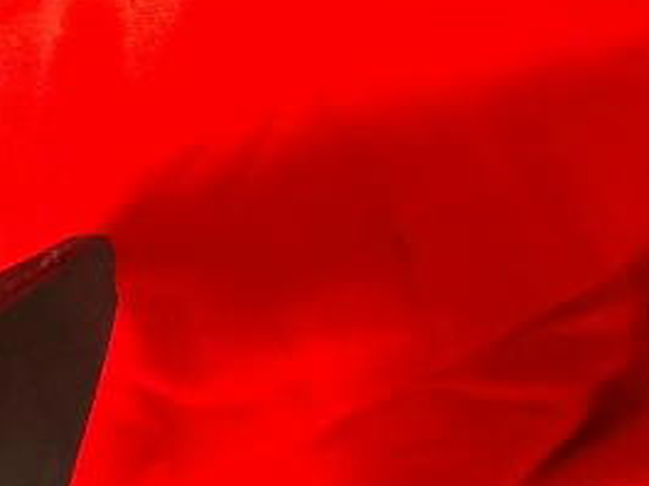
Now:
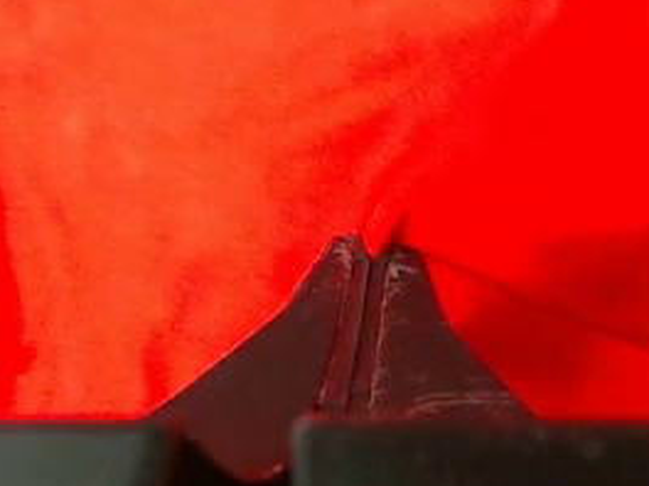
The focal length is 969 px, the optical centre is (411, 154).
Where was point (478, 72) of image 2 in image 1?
out of view
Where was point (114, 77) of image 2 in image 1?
out of view
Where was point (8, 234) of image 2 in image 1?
out of view
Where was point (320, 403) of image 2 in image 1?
on the gripper
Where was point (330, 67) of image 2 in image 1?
out of view
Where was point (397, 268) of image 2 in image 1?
on the gripper
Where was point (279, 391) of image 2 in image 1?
on the gripper
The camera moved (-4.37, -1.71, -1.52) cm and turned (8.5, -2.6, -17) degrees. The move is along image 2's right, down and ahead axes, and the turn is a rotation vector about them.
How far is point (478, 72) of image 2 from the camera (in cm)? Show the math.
In image 1: out of view, so can't triangulate
Estimated depth ≈ 17.8 cm
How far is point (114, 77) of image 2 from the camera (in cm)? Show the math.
In image 1: out of view, so can't triangulate
Estimated depth ≈ 19.8 cm
